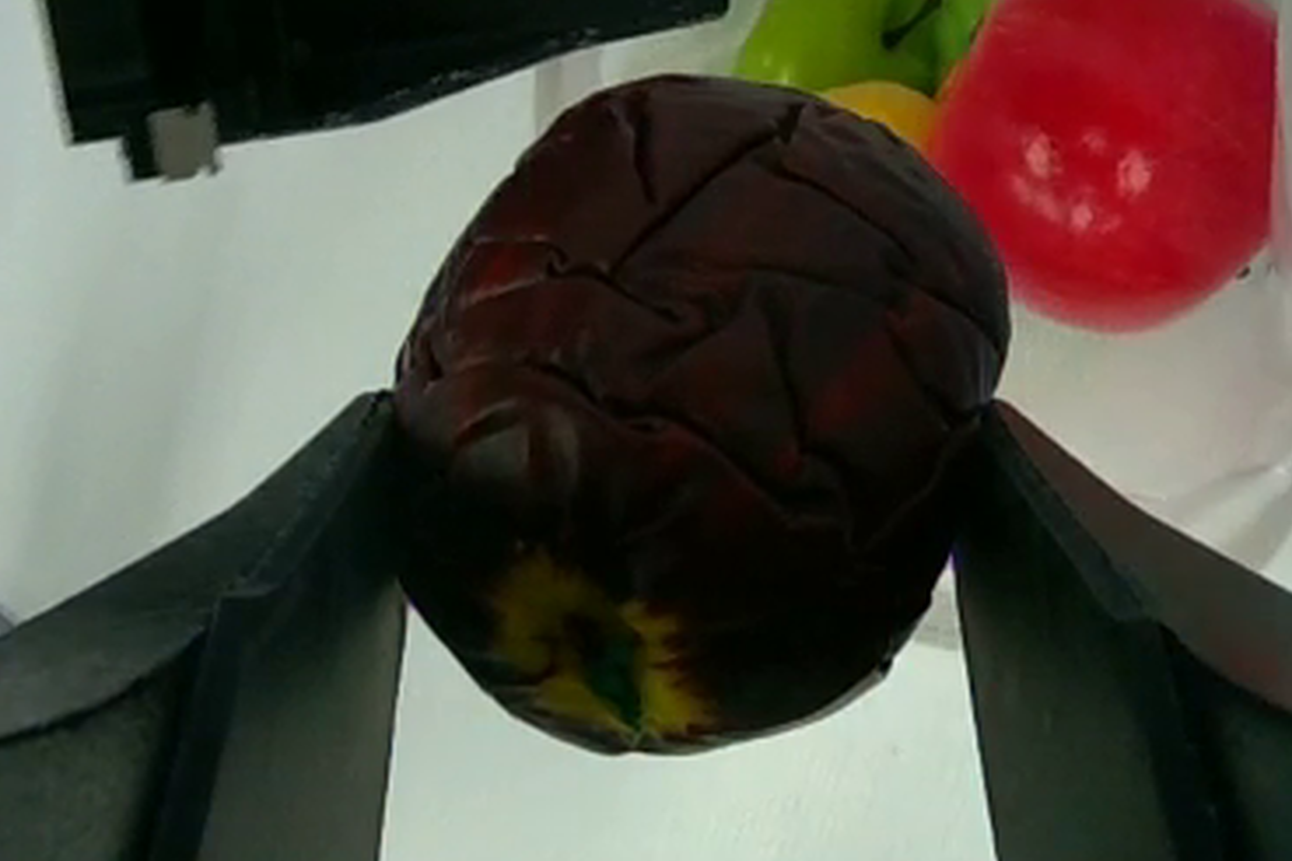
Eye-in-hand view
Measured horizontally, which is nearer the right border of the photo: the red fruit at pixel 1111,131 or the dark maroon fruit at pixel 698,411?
the red fruit
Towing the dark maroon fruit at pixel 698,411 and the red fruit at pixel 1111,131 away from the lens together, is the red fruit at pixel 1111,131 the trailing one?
no
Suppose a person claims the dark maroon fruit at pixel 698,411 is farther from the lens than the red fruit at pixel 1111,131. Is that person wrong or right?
wrong
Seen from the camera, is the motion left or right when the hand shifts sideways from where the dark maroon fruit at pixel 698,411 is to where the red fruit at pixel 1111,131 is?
right
